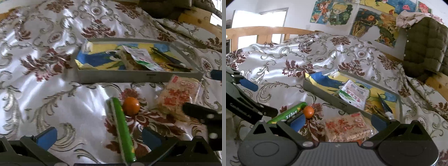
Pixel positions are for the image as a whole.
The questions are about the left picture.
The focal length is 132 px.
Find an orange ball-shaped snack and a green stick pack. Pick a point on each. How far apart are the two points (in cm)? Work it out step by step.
Orange ball-shaped snack: at (131, 106), depth ≈ 23.2 cm
Green stick pack: at (121, 128), depth ≈ 19.2 cm
Offset in the image plane ≈ 3.9 cm
Depth offset = 23.2 - 19.2 = 4.0 cm
Straight-line distance = sqrt(offset in the image plane^2 + depth offset^2) = sqrt(3.9^2 + 4.0^2) = 5.6 cm
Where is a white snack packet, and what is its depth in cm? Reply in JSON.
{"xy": [142, 59], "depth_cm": 31.0}
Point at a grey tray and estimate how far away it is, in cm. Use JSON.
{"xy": [133, 77], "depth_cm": 28.4}
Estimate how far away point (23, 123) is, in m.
0.176
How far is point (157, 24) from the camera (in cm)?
61.4
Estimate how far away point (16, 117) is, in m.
0.174
